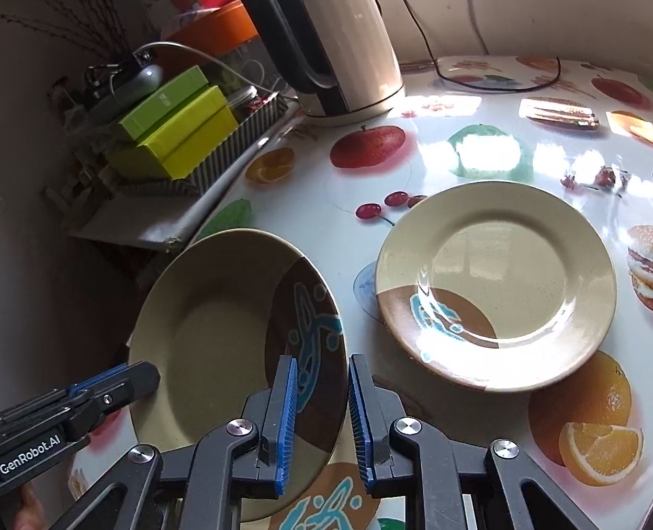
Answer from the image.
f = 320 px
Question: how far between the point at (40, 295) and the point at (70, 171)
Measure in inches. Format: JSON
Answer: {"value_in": 14.8}

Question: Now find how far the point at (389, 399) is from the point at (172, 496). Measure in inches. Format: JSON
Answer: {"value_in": 2.8}

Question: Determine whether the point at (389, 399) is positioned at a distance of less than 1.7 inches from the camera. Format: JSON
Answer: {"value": false}

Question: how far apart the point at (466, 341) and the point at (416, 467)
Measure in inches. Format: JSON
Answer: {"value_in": 4.0}

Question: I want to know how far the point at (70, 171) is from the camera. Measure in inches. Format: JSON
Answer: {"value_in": 27.4}

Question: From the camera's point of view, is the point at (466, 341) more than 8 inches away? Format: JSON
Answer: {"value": false}

